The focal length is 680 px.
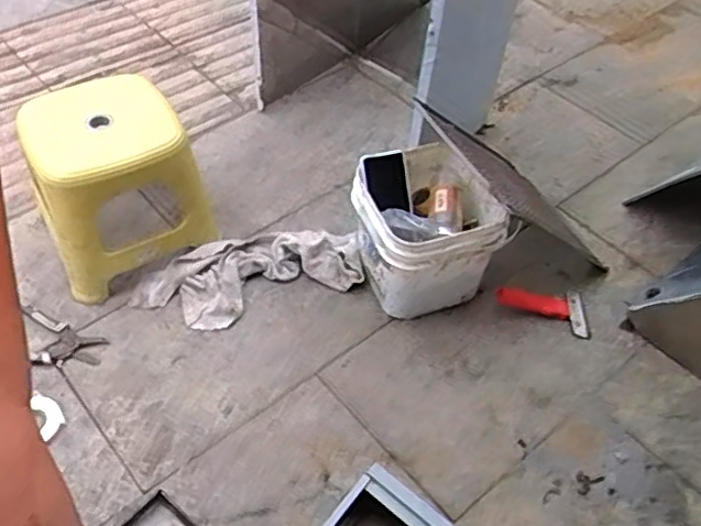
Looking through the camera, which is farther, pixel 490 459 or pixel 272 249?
pixel 272 249

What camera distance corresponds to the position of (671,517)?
983 millimetres

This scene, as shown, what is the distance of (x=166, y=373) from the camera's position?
1.052m

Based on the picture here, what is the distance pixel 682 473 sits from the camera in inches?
40.38

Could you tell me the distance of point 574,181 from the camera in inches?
56.88

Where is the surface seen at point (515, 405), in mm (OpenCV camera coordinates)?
(255, 220, 1054)

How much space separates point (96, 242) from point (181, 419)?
30.6 centimetres

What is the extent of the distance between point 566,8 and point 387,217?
1.229 metres

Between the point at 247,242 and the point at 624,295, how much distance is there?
0.680 meters

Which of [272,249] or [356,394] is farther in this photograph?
[272,249]

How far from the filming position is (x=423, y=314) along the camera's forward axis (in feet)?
3.713

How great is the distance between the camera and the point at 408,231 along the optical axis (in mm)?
1025

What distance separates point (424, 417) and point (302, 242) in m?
0.359

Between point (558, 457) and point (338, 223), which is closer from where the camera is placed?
point (558, 457)

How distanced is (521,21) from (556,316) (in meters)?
0.965

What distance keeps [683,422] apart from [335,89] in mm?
956

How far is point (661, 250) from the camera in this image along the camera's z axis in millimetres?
1306

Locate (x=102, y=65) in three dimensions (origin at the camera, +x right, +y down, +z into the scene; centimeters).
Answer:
(-54.7, -43.6, 150.8)

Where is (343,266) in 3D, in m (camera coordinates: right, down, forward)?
(-0.011, 0.007, 1.154)

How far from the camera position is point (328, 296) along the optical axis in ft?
3.816

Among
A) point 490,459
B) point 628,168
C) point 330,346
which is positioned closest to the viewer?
point 490,459

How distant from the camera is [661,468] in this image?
1.029m

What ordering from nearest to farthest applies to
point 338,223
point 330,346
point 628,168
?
point 330,346 → point 338,223 → point 628,168
